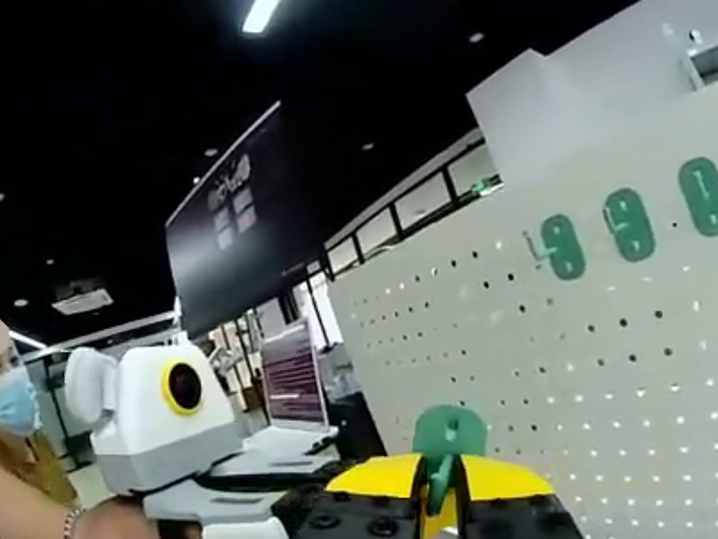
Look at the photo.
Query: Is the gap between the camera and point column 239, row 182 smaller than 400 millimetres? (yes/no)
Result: No
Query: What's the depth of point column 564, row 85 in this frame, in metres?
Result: Estimated at 2.287 metres.
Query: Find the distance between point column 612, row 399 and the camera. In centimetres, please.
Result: Around 21.1 centimetres.
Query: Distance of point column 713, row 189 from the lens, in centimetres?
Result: It's 13.5 centimetres away.
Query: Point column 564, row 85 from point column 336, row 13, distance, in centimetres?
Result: roughly 171.8 centimetres
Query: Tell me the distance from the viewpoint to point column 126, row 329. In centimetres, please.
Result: Roughly 535.5 centimetres from the viewpoint.
